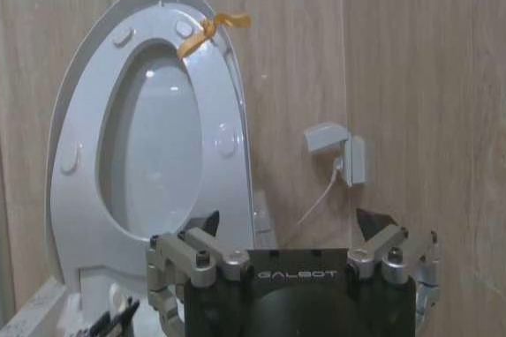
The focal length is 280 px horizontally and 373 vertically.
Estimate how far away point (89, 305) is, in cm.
54.9
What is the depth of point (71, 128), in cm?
54.0
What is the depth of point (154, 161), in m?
0.59
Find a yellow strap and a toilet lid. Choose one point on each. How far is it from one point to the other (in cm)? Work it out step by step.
Yellow strap: at (238, 20), depth ≈ 57.9 cm
Toilet lid: at (148, 127), depth ≈ 59.7 cm
Gap across the image ≈ 25.3 cm
Depth gap = 59.7 − 57.9 = 1.8 cm
Straight-line distance = √(gap across the image² + depth gap²) = √(25.3² + 1.8²) = 25.4 cm
